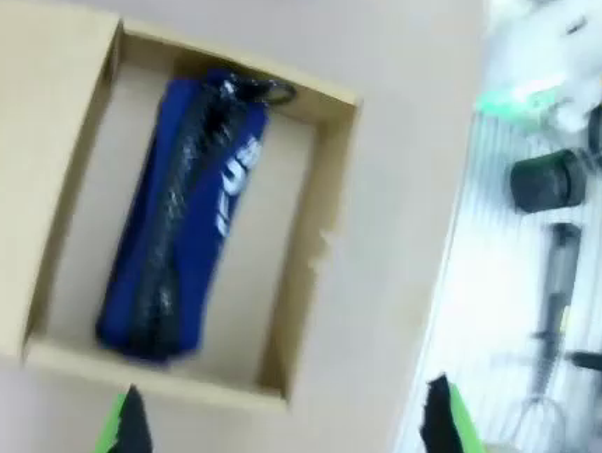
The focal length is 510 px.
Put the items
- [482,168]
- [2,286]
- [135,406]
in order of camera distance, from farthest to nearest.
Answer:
[482,168] → [2,286] → [135,406]

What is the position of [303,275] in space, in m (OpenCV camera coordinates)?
(0.002, 0.036, 0.378)

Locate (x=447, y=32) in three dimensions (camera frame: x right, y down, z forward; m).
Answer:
(0.160, -0.207, 0.506)

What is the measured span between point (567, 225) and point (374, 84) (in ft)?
1.40

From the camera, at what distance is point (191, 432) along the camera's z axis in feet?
1.27

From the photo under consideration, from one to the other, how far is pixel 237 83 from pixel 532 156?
22.19 inches

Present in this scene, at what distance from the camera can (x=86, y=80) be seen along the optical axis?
11.72 inches

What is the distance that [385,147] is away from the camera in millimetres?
469

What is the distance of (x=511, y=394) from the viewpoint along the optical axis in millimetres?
688

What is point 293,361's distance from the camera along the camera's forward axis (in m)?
0.34

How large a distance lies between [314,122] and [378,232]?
0.11 metres

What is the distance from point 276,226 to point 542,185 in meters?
0.43

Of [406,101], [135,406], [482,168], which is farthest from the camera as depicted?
[482,168]

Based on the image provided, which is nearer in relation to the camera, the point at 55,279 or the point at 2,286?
the point at 2,286

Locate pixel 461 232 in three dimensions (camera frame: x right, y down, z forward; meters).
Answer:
(0.221, 0.007, 0.677)

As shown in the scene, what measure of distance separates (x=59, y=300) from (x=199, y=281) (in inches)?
5.15

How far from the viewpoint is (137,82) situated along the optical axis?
0.39 meters

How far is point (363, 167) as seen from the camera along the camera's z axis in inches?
18.08

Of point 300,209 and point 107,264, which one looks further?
point 300,209

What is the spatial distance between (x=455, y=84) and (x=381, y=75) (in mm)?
90

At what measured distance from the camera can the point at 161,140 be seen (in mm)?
310

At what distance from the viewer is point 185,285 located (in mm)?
313

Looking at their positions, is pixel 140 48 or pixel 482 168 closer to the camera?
pixel 140 48
